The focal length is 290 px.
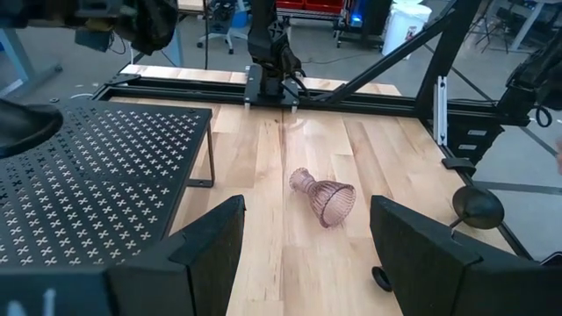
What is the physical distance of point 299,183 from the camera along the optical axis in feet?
1.46

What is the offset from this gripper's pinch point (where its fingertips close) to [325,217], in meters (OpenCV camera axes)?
(0.047, 0.058, 0.278)

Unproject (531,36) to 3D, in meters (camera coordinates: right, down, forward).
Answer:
(3.684, -1.843, 4.178)

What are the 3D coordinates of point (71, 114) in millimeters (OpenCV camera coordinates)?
(-248, -54, 329)

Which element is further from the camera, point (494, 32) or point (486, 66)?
point (494, 32)

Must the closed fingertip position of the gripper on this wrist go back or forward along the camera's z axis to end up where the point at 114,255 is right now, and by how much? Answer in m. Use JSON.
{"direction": "forward", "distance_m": 0.091}

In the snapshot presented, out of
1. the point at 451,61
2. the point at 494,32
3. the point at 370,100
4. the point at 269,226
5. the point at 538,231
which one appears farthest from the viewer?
the point at 494,32

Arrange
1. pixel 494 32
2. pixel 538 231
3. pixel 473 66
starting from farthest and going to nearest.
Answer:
pixel 494 32 → pixel 473 66 → pixel 538 231

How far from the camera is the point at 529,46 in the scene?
4.20m

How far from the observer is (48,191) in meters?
0.24

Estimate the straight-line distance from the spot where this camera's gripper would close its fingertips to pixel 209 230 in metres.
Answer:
0.05

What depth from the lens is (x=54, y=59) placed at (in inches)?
104.26

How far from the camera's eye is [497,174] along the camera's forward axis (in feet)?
6.10

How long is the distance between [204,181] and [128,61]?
2.87 meters

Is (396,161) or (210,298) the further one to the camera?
(396,161)

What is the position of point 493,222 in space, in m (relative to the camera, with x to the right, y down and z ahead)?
(0.297, 0.087, 0.397)

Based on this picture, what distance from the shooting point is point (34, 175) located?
0.833ft

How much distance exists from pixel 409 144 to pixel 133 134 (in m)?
0.51

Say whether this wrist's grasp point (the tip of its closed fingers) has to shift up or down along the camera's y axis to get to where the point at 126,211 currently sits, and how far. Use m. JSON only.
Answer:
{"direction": "down", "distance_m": 0.023}

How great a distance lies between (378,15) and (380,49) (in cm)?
40.0

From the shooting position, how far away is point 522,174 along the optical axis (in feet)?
6.18

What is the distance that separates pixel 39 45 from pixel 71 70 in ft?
2.40

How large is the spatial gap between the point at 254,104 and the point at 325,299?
1.441 ft

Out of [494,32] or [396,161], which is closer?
[396,161]

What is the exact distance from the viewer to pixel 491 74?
3.30m

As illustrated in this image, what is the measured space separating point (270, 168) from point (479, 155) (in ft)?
1.93

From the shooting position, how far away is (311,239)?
0.39 metres
